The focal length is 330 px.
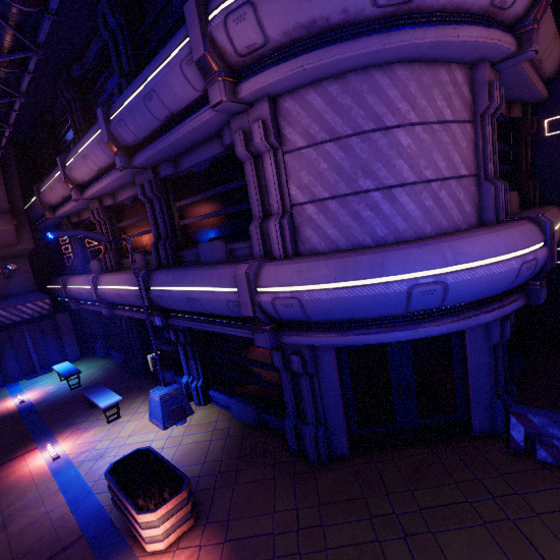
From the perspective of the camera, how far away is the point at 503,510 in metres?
5.43

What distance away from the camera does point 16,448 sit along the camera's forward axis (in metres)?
10.2

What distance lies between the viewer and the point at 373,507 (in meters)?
5.93

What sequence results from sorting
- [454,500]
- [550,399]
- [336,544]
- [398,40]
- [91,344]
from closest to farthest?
[398,40] < [336,544] < [454,500] < [550,399] < [91,344]

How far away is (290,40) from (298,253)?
3553 millimetres

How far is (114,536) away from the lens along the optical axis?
6.30 metres

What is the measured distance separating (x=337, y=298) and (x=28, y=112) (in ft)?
61.4

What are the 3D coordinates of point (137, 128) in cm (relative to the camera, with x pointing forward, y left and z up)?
(835, 357, 381)

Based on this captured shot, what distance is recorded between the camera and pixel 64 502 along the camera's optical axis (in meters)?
7.49

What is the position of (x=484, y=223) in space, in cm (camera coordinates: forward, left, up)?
(650, -412, 114)

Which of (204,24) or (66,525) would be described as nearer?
(204,24)

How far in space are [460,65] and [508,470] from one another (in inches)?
305

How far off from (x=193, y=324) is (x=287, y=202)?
14.7 feet

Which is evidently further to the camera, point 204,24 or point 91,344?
point 91,344

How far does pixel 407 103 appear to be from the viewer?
18.5ft

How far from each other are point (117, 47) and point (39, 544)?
1243 cm

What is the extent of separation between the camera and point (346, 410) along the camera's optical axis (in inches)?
286

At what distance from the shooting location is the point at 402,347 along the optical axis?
702 centimetres

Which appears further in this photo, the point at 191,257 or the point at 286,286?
the point at 191,257

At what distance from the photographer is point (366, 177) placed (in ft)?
19.2

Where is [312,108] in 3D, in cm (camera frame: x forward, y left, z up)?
(591, -59, 309)

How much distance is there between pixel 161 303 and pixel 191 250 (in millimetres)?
1781

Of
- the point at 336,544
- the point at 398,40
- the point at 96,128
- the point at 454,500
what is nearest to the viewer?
the point at 398,40
